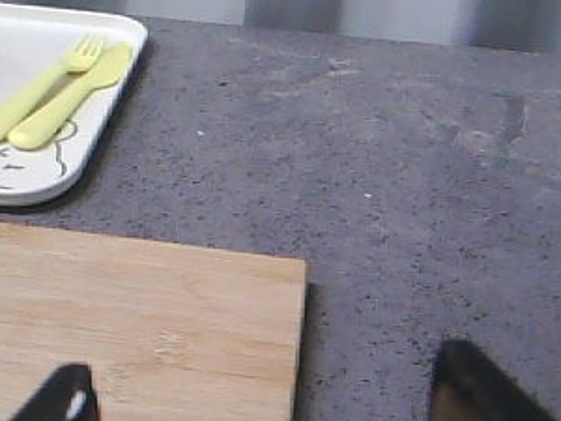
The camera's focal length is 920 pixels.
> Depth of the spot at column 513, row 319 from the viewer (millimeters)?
About 440 millimeters
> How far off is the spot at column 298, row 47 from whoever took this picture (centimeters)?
About 71 centimeters
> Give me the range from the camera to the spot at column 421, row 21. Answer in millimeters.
About 748 millimeters
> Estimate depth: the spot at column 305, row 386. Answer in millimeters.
About 387 millimeters
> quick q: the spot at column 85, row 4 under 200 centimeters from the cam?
Yes
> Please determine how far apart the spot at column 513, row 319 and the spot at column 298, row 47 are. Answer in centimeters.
About 34 centimeters
